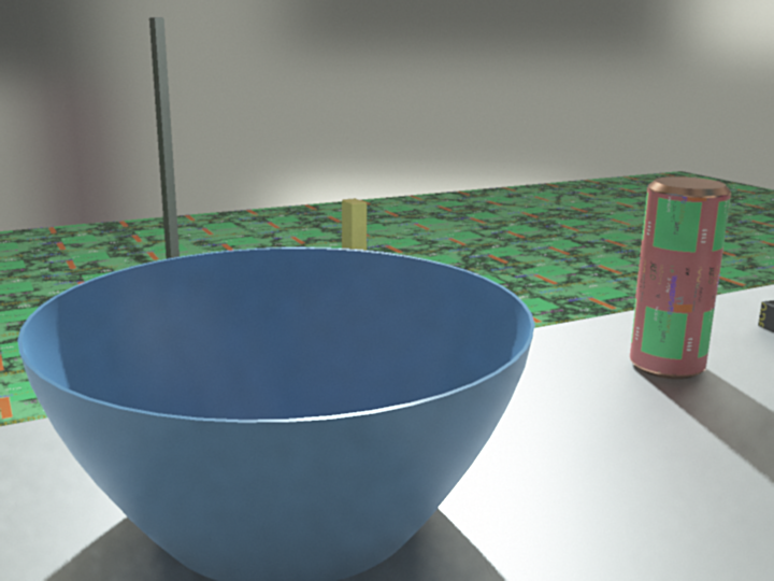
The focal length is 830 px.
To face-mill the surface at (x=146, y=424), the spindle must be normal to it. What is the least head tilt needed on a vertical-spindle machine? 81°
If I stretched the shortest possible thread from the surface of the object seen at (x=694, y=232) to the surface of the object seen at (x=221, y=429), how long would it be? 17.2cm
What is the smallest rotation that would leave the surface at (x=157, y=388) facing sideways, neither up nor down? 29°
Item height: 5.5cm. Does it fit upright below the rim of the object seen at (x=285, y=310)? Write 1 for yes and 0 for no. 1
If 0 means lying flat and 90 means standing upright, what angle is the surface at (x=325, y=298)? 69°
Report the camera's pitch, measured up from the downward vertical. 72°
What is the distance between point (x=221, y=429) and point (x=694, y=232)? 37.7cm
